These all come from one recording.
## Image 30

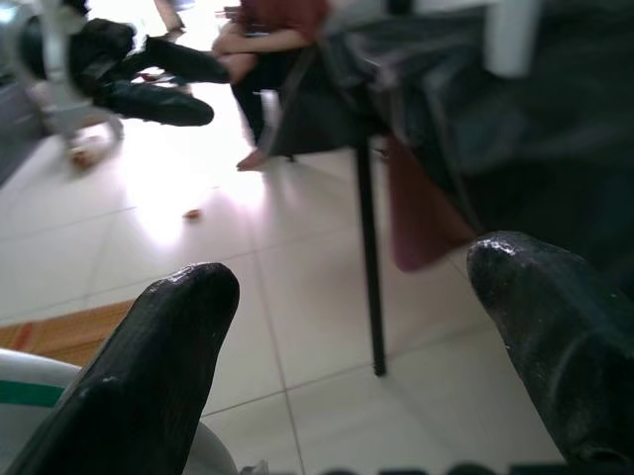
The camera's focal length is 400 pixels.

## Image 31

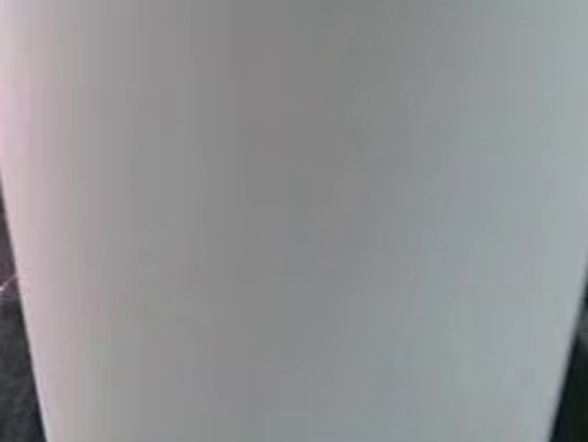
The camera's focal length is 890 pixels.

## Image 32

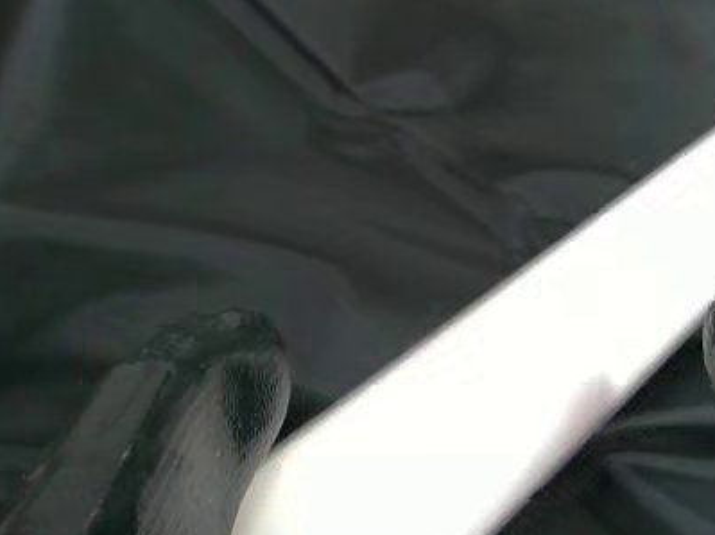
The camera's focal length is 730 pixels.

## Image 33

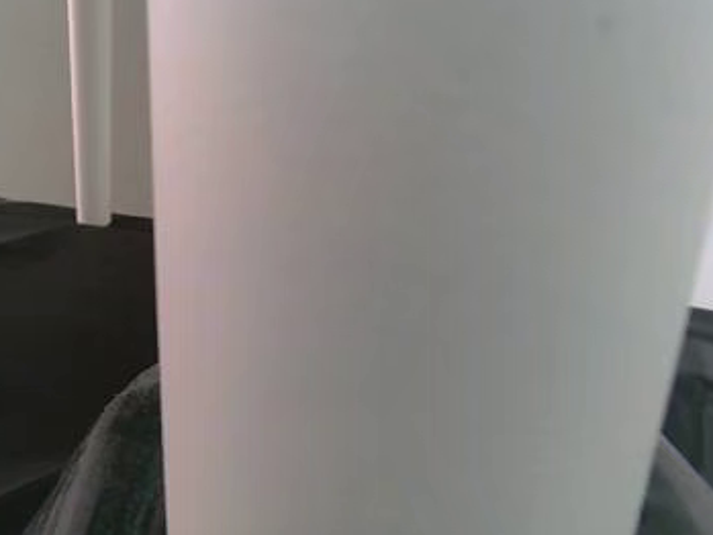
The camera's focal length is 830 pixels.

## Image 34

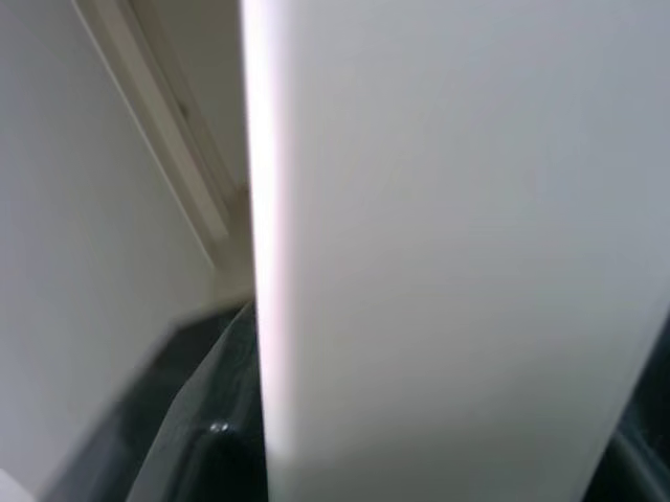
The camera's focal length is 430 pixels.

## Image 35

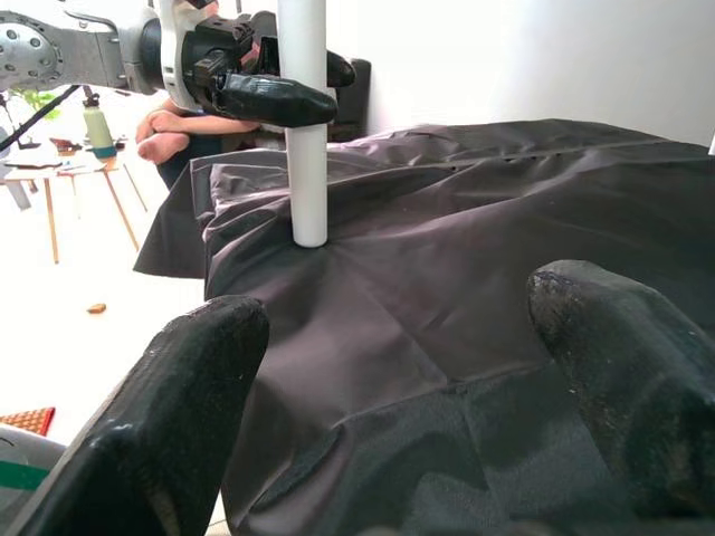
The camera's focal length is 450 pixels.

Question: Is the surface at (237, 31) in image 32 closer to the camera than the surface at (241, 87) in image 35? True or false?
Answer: true

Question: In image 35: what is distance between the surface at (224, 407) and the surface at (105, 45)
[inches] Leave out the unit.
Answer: 12

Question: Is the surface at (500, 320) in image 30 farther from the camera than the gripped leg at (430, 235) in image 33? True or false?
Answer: true

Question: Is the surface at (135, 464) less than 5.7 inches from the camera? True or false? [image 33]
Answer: true

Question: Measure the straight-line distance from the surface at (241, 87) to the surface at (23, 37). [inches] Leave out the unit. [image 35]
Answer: 6

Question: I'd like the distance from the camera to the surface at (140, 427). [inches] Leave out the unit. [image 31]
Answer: 2

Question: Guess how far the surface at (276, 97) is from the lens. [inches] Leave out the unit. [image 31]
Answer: 2

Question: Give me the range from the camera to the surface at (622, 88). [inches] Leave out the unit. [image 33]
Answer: 2

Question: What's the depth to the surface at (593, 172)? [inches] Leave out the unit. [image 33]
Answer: 2

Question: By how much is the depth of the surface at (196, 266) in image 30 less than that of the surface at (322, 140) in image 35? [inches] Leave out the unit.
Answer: 7

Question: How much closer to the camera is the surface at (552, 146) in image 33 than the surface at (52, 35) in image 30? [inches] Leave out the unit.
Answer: 9

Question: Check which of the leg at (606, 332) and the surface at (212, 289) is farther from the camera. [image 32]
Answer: surface at (212, 289)

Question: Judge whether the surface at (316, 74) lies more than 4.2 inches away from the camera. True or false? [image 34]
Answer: false

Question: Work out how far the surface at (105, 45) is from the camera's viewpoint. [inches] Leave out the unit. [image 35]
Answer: 11

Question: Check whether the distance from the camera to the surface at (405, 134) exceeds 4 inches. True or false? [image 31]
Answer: false

